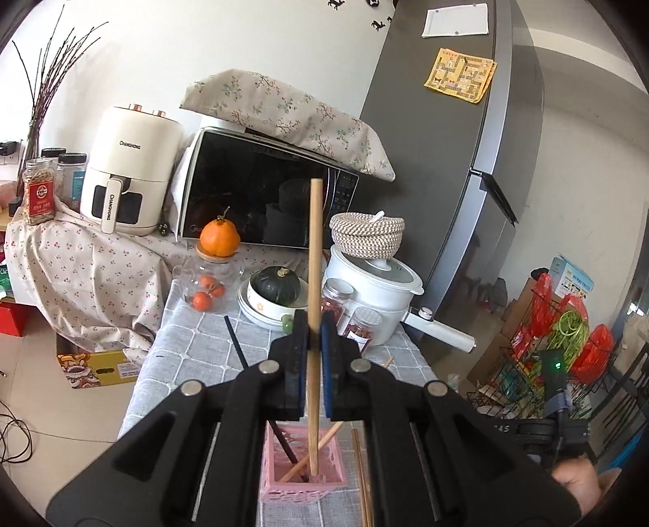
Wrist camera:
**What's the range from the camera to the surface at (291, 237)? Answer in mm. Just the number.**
669

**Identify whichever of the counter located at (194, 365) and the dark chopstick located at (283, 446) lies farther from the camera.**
counter

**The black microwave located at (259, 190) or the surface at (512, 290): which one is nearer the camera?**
black microwave located at (259, 190)

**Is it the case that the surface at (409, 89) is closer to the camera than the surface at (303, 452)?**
No.

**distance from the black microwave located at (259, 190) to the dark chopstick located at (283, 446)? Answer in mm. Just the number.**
502

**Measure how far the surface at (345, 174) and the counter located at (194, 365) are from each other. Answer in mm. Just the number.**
577

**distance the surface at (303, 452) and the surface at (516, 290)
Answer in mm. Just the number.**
2925

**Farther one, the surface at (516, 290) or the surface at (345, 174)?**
surface at (516, 290)

